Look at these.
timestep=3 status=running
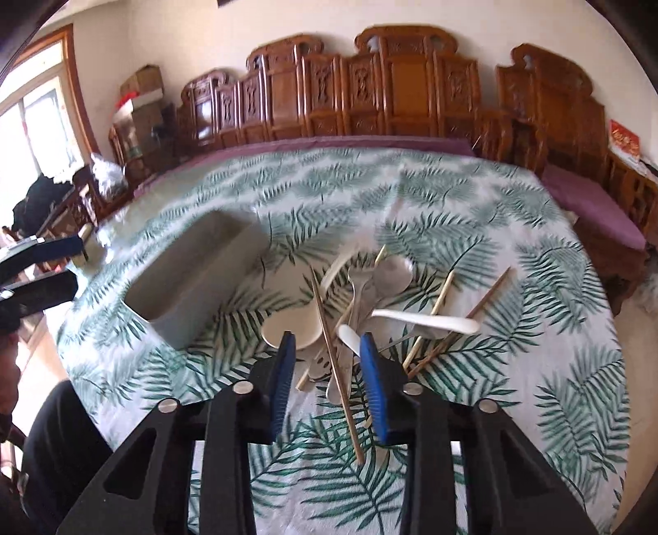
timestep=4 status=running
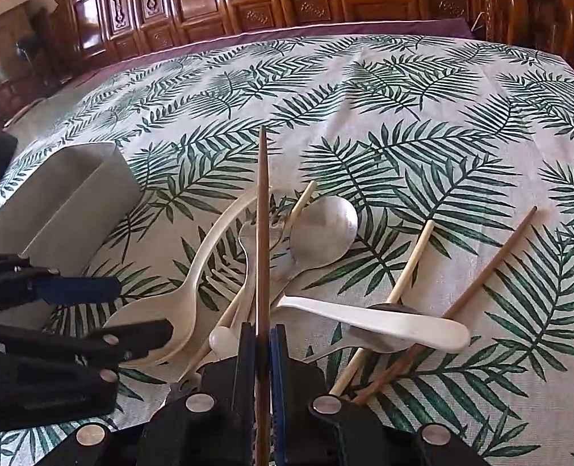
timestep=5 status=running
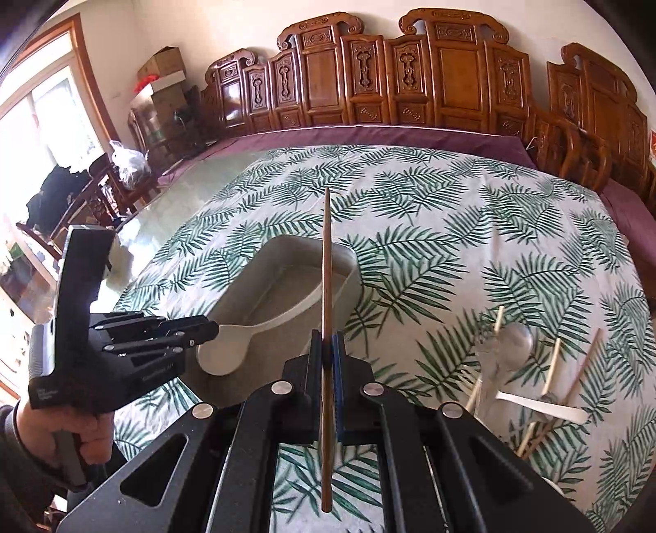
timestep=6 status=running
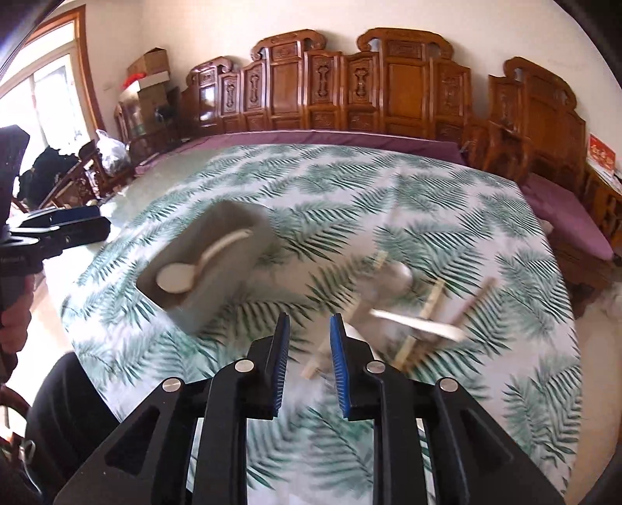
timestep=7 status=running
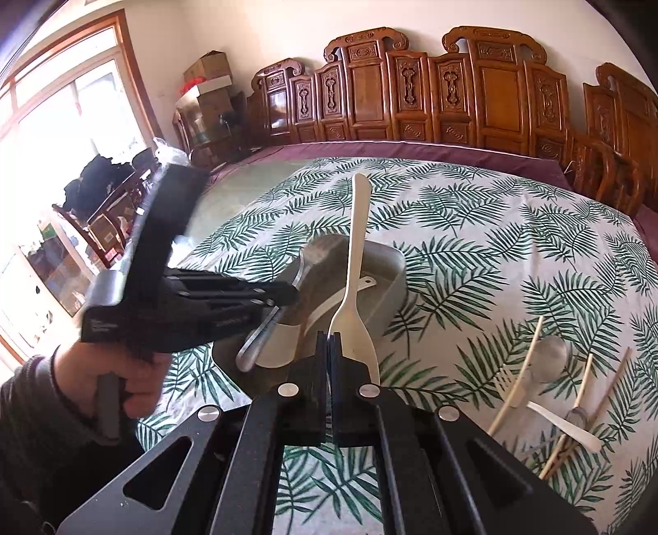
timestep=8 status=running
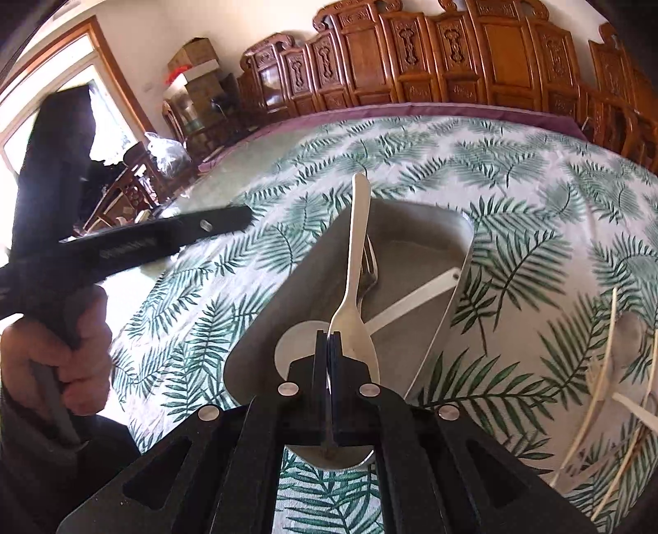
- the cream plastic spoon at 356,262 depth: 15 centimeters
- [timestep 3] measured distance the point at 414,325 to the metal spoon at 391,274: 7 centimeters
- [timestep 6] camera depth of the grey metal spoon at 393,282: 28 centimeters
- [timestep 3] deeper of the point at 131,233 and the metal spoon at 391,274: The point at 131,233
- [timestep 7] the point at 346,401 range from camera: 8 centimeters
